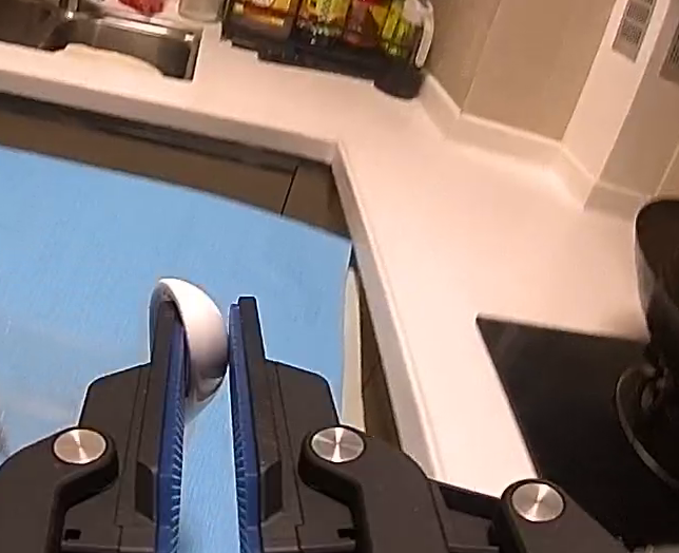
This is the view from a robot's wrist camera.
camera range to the white spoon at (204,350): 11.2 centimetres
larger camera distance point (441,54) or point (602,309): point (441,54)
estimated depth of point (13,252): 58.8 centimetres
farther from camera (point (255,548) vs point (104,4)): point (104,4)
lens-to-point (149,134) distance: 90.4 centimetres
depth at point (626,73): 97.5 centimetres
